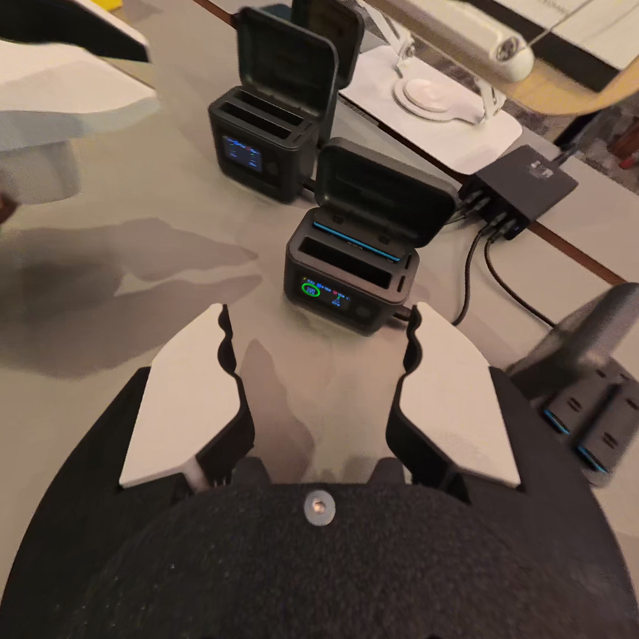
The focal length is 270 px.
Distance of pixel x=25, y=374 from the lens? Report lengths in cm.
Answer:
Around 15.0 cm
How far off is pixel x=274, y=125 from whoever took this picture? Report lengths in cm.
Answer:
Around 19.6 cm
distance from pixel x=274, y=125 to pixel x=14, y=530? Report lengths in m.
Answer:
Around 0.271 m
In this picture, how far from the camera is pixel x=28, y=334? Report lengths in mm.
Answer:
Around 158 mm
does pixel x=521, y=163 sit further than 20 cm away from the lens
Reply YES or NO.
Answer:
YES
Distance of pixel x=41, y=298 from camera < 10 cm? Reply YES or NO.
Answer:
NO
